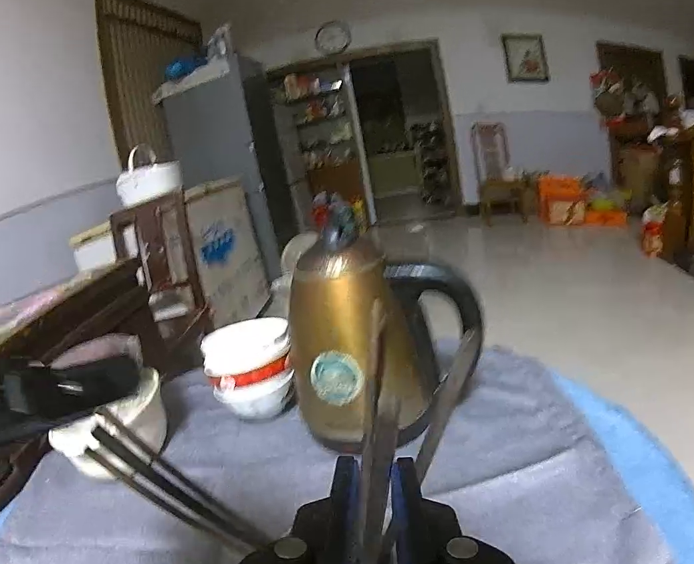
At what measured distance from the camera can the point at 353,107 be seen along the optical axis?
14.464 ft

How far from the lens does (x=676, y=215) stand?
7.277 ft

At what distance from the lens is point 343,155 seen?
4.571 m

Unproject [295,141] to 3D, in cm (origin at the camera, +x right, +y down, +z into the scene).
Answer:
(-52.7, -143.9, 399.3)

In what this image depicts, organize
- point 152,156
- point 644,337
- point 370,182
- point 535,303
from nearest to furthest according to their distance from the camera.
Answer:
point 644,337 < point 152,156 < point 535,303 < point 370,182

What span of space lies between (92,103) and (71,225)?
81.5 centimetres

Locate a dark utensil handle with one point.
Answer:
[377,423]

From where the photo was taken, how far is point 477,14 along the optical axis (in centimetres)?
367.4

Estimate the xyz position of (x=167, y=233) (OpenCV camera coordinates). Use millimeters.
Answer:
(-725, -218, 1558)

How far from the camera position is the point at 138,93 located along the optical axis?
243.0 cm

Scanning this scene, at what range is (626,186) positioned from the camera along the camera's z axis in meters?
3.803

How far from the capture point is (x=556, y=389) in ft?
1.473

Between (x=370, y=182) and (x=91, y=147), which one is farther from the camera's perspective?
(x=370, y=182)

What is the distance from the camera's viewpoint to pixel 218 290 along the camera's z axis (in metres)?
2.064

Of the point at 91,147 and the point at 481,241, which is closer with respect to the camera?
the point at 91,147

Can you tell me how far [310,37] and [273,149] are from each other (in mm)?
1927

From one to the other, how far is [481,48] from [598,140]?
1.669m

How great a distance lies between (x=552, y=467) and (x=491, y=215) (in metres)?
4.251
